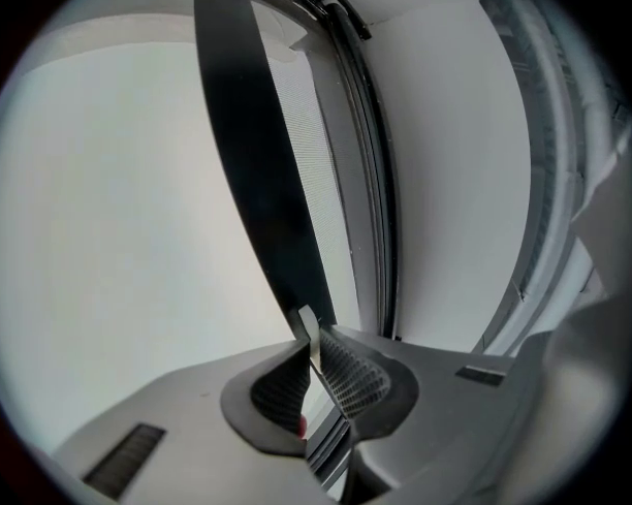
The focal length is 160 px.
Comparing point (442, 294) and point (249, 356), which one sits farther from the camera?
point (442, 294)

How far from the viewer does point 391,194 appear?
0.296 meters

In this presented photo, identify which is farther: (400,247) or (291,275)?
(400,247)

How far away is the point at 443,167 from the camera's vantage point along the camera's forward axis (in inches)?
8.69

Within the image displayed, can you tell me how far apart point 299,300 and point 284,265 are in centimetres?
2.7

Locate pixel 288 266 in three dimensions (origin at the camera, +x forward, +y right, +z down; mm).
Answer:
(101, -18, 10)

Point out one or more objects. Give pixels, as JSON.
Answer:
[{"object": "bar", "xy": [255, 164]}]

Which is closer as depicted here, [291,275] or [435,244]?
[291,275]

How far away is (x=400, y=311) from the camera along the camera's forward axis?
0.412 m

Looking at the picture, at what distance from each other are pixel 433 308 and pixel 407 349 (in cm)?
40.3

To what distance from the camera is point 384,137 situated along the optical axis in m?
0.249

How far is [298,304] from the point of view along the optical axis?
0.105 m

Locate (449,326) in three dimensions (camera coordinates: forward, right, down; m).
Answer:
(0.328, 0.369, 0.205)

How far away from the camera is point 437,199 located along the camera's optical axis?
0.253 metres

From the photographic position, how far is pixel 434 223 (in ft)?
0.901

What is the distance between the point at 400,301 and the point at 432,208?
0.866ft

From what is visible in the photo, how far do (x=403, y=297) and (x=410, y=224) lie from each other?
0.207 metres

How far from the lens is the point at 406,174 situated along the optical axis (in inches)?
10.56
